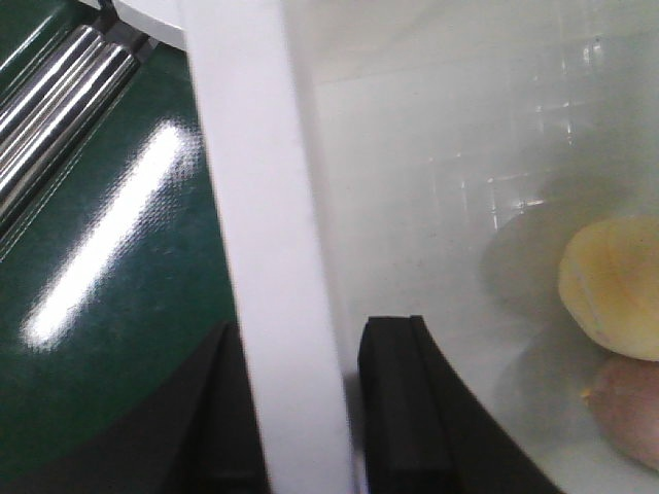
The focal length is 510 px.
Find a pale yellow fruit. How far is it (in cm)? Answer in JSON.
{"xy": [610, 262], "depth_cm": 26.0}
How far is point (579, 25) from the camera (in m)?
0.310
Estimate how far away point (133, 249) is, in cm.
42.0
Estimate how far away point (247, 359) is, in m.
0.080
